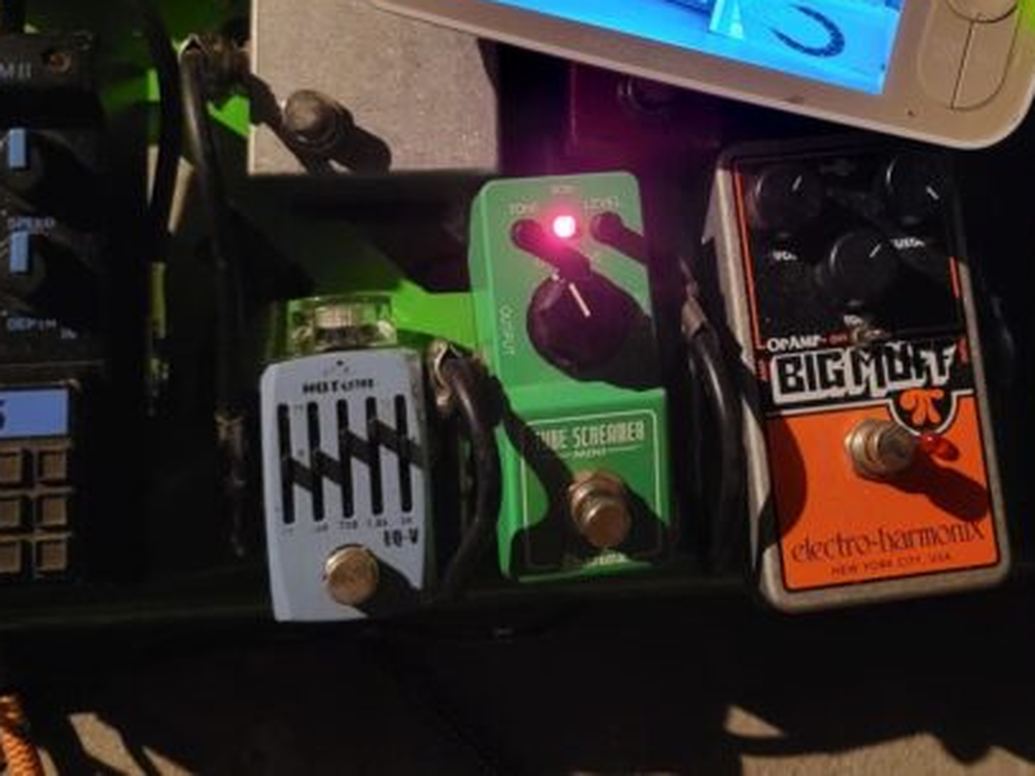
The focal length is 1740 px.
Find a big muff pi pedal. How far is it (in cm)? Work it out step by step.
Position in the image: (858, 375)
Edge pixels: (817, 146), (893, 594)
Span in the image = √((893 − 817)² + (594 − 146)²) = 454 px
Physical span ≈ 10.9 cm
Distance = focal length × physical span ÷ span in the image = 1740 × 10.9 ÷ 454 = 41.8 cm
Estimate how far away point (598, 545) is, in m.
0.393
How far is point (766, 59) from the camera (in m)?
0.409
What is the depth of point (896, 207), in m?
0.423
